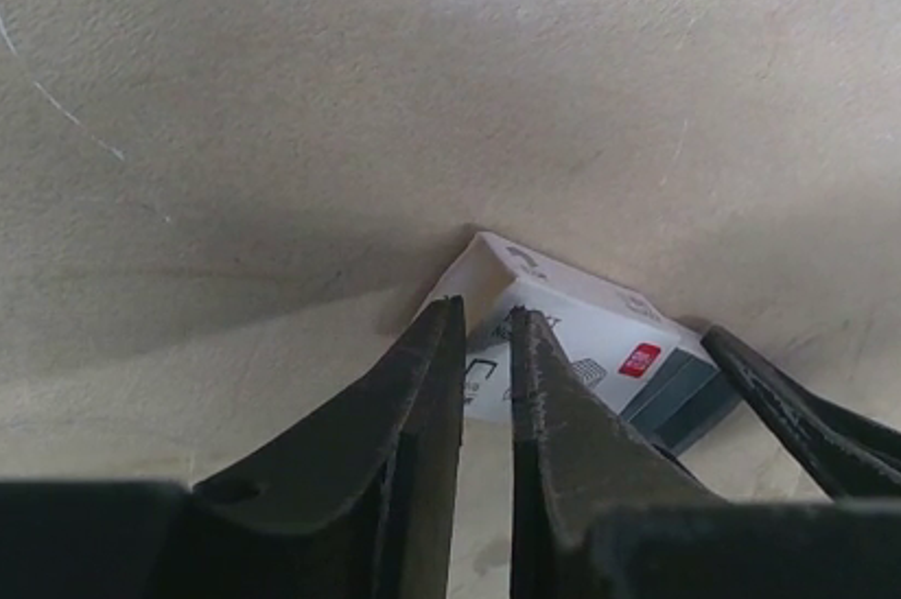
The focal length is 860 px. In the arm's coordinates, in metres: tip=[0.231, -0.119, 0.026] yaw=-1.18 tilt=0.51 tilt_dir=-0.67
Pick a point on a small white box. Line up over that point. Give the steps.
Small white box: pixel (615, 335)
Spot straight below the gripper: (478, 304)
Error right in the picture: about 0.028 m
Error up in the picture: about -0.018 m
Picture right, in the arm's axes = (cos(yaw), sin(yaw)) = (cos(-1.18), sin(-1.18)) = (0.381, -0.925)
Picture up, in the arm's axes = (-sin(yaw), cos(yaw)) = (0.925, 0.381)
Move = error right * picture right + error up * picture up = 0.028 * (0.381, -0.925) + (-0.018) * (0.925, 0.381) = (-0.006, -0.033) m
Target = tip + move = (0.231, -0.119) + (-0.006, -0.033) = (0.225, -0.152) m
Distance to move = sqrt((-0.006)^2 + (-0.033)^2) = 0.034 m
Lined up already (within 0.02 m)? 0.034 >= 0.02, so no
